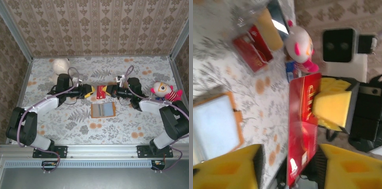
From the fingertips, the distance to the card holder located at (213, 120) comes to 6.8 inches.
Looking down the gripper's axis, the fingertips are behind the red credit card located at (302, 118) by 1.2 inches.
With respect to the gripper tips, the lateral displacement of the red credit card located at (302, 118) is 0.4 inches right.
